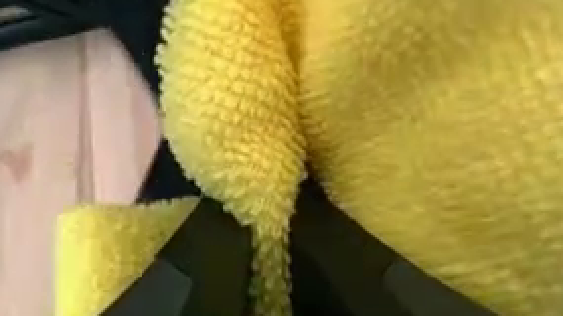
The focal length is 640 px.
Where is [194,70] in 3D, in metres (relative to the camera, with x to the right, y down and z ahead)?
(-0.011, -0.011, 0.081)

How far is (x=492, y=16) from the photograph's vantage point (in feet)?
0.260

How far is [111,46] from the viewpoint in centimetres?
46.5

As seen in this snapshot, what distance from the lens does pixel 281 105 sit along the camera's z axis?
0.270ft

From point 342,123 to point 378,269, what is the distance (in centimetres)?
2.1

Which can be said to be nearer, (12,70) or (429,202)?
(429,202)

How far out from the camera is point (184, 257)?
0.073 meters

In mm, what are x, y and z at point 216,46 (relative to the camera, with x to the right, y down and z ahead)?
(-8, -14, 80)

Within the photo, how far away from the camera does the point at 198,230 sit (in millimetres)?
82

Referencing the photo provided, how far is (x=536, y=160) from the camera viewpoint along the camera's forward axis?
7.9cm

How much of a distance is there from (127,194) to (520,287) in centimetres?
33.8

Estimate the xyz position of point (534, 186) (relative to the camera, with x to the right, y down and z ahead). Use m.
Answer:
(0.029, 0.003, 0.080)

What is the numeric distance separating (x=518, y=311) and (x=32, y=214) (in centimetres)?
36.0

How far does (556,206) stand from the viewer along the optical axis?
0.080 meters

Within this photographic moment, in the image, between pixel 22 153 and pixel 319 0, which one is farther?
pixel 22 153

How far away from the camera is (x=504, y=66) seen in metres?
0.080

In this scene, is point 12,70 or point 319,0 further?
point 12,70

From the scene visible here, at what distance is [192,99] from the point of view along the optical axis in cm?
8.1

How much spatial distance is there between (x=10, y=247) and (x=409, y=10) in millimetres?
360

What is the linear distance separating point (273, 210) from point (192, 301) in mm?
25

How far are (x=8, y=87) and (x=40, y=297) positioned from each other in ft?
0.547
